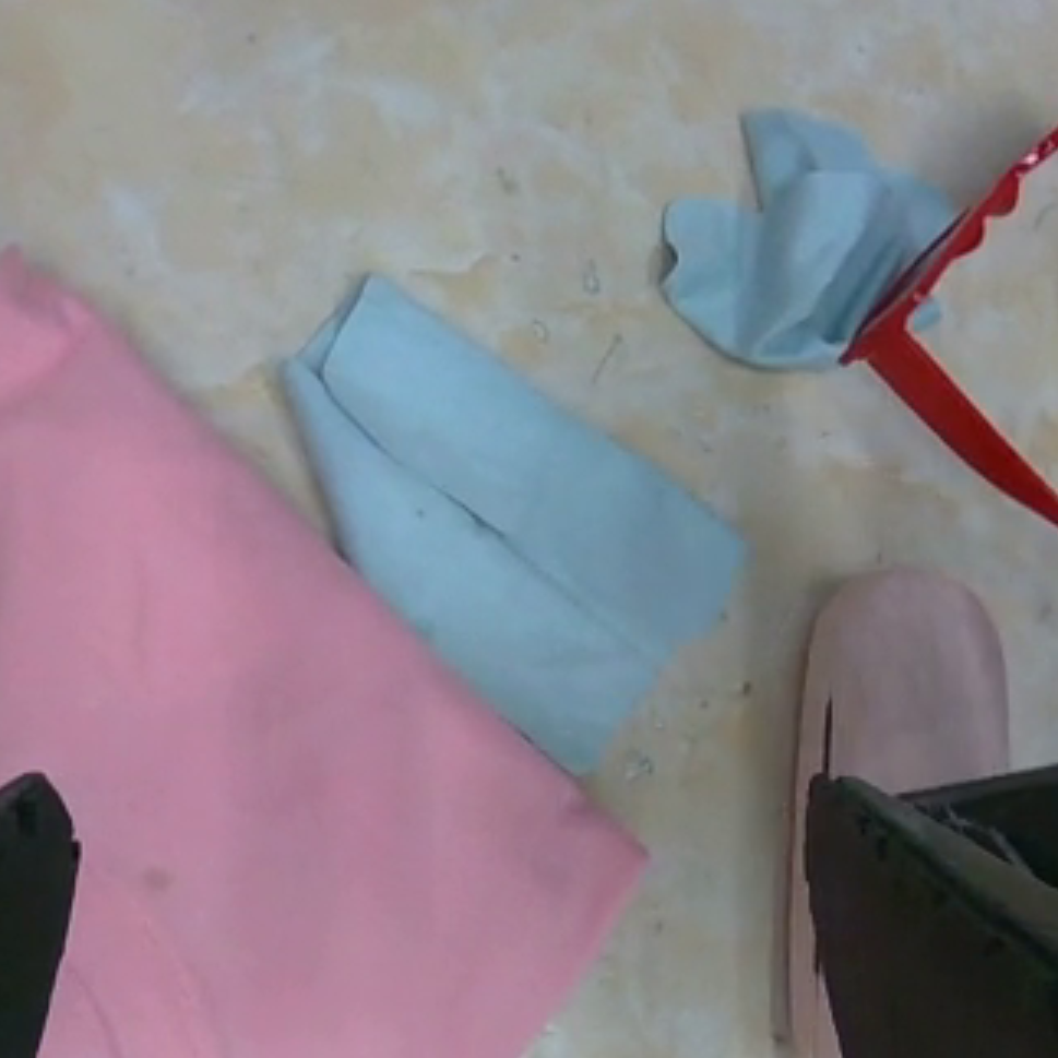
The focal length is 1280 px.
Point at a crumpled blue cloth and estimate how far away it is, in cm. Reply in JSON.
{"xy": [794, 237], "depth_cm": 38.8}
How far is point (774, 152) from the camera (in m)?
0.405
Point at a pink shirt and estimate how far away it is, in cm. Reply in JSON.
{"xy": [155, 679], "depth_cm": 29.9}
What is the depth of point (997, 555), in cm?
42.0
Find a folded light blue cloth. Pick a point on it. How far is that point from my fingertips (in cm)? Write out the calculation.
Where the fingertips would meet: pixel (441, 812), depth ≈ 14.9 cm
Folded light blue cloth: pixel (515, 515), depth ≈ 36.1 cm
Ahead = object depth - fingertip depth = 36.1 - 14.9 = 21.2 cm
Right of the fingertips ≈ 2.2 cm
Down from the fingertips ≈ -5.6 cm
Straight-line distance = sqrt(ahead^2 + right^2 + down^2) = sqrt(21.2^2 + 2.2^2 + (-5.6)^2) = 22.0 cm
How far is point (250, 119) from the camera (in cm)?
35.5
